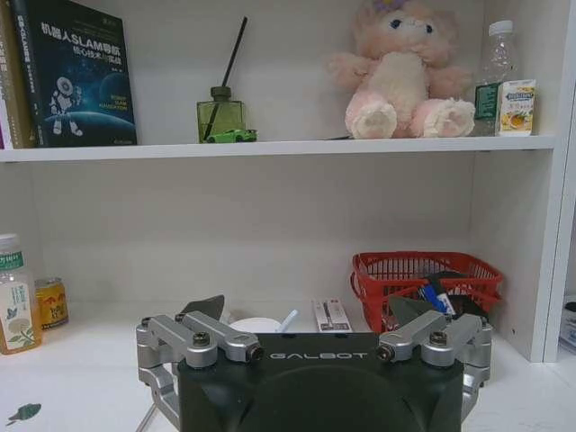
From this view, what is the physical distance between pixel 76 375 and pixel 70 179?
1.449 ft

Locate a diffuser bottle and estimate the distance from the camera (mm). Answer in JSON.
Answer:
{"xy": [221, 117], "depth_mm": 696}

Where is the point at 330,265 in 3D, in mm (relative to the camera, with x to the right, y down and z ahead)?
(91, 97, 781)

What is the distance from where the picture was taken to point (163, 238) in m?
0.792

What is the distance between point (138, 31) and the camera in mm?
710

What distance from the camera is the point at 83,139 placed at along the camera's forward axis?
62.8 centimetres

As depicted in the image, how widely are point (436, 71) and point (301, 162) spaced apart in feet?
0.978

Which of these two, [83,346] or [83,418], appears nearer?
[83,418]

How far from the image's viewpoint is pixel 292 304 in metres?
0.783

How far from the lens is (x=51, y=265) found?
2.684 feet

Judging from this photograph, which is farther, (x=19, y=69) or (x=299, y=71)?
(x=299, y=71)

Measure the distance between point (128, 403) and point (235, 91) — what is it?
58.1 cm

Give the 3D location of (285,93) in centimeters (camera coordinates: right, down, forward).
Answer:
(-0.7, -26.1, 72.2)

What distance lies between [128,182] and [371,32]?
1.891 ft

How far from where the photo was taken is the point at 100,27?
661mm

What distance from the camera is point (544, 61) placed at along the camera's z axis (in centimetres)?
50.7

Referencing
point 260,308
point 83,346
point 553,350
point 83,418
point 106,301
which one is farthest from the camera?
point 106,301

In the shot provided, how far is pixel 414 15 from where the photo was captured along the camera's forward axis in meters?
0.598
